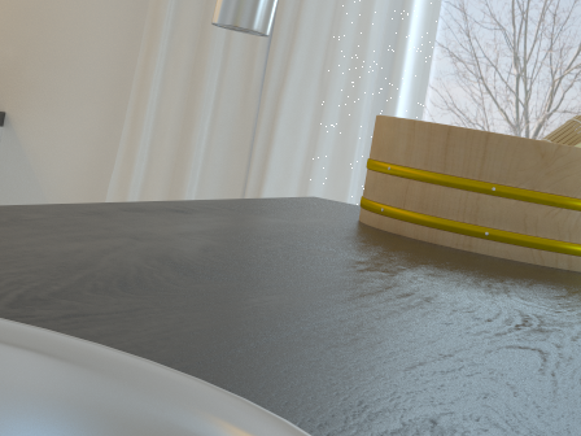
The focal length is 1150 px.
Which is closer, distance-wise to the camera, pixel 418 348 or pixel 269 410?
pixel 269 410

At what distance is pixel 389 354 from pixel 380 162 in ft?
2.73

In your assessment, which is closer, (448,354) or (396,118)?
(448,354)

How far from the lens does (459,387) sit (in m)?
0.56

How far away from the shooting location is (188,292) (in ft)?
2.24

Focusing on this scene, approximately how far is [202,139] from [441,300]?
2.06 m

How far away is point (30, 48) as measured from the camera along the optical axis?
10.2 feet

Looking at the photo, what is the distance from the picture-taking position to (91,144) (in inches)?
121

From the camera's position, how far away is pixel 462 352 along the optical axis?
65 centimetres

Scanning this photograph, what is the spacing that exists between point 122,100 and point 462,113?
2.94ft

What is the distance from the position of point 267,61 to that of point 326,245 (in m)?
1.77

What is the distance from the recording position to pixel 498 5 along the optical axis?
283cm

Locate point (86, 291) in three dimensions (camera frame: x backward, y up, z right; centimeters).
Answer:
(-62, -4, -11)

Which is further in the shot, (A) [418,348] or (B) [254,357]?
(A) [418,348]

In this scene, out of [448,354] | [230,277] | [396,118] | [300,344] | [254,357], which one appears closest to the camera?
[254,357]

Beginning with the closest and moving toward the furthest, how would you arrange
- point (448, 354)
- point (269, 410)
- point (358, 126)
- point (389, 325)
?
1. point (269, 410)
2. point (448, 354)
3. point (389, 325)
4. point (358, 126)

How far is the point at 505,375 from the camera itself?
606 millimetres

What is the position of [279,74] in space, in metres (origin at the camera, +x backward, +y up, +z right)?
(-2.80, 0.35, -0.03)

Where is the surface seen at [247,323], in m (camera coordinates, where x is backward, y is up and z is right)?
(-0.62, -0.05, -0.02)

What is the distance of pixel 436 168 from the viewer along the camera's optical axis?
1344 millimetres

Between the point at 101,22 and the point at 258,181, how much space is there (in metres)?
0.66

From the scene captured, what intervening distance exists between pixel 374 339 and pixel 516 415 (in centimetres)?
14

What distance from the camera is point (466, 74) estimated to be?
9.40ft
